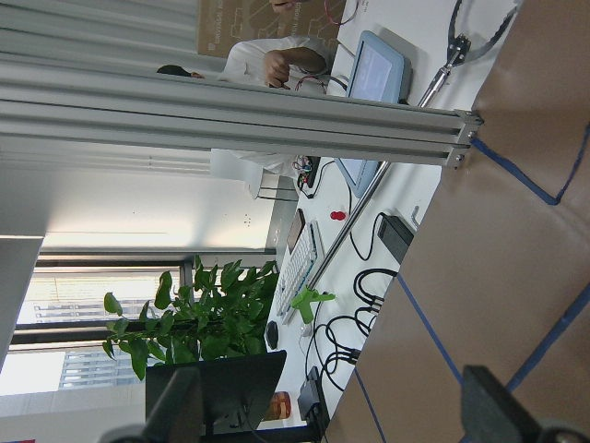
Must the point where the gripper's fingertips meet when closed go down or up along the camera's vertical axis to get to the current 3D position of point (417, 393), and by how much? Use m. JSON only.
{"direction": "down", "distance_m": 0.188}

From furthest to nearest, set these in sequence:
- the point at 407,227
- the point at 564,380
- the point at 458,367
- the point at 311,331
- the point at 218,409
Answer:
1. the point at 311,331
2. the point at 218,409
3. the point at 407,227
4. the point at 458,367
5. the point at 564,380

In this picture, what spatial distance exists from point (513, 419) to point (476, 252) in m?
0.423

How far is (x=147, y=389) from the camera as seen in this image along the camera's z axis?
94.0 cm

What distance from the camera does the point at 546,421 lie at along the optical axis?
405 mm

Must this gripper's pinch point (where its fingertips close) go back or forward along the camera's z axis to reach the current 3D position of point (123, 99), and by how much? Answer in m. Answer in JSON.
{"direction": "forward", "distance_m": 0.228}

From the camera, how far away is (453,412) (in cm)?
53.8

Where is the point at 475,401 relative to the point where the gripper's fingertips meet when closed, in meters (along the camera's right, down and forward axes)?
(0.044, -0.001, -0.026)

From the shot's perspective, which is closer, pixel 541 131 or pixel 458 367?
pixel 541 131

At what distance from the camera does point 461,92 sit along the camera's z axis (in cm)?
64.9

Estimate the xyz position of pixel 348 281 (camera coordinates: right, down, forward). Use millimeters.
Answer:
(120, 140, 1010)

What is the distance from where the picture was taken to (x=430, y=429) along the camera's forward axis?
58.1cm

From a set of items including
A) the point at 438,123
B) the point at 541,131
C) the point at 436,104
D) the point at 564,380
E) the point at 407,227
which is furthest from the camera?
the point at 407,227

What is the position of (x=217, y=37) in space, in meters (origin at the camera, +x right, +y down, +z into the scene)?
(-0.488, -1.125, 2.620)

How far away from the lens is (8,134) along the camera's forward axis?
1.257 feet

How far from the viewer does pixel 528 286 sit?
1.418 feet

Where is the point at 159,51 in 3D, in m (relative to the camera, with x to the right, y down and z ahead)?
(-0.968, -1.194, 3.007)

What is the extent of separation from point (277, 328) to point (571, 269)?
1.262 m

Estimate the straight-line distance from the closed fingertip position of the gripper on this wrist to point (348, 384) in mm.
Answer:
721

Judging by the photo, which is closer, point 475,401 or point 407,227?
point 475,401

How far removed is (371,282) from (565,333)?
0.504m

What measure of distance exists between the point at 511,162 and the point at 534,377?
0.719ft

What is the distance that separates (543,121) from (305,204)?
910 millimetres

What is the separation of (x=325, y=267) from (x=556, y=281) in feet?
1.906

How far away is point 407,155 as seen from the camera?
49.8cm

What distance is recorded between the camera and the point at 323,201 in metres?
1.168
